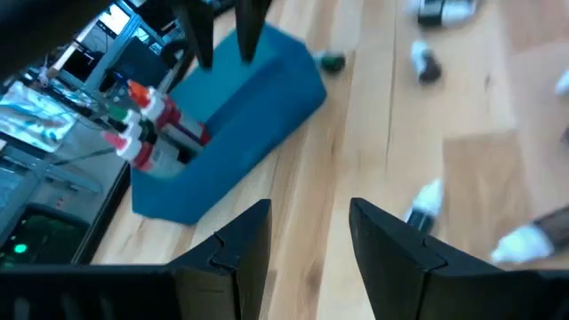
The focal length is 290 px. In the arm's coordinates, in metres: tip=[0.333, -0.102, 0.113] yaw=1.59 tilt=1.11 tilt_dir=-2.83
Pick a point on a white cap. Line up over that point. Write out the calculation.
White cap: at (524, 245)
Going straight down, the gripper lands at: (394, 289)
Offset right in the picture ≈ 0.076 m
Offset up in the picture ≈ 0.008 m
Picture right, in the arm's axes = (cos(yaw), sin(yaw)) = (cos(1.59), sin(1.59)) = (-0.019, 1.000)
Picture up, in the arm's axes = (-sin(yaw), cos(yaw)) = (-1.000, -0.019)
Move = offset right * picture right + offset up * picture up = 0.076 * (-0.019, 1.000) + 0.008 * (-1.000, -0.019) = (-0.009, 0.076) m
Target = tip + move = (0.333, -0.102) + (-0.009, 0.076) = (0.324, -0.026) m
Distance to move = sqrt((-0.009)^2 + 0.076^2) = 0.077 m
Lined up before moving (within 0.02 m)? 0.077 >= 0.02, so no
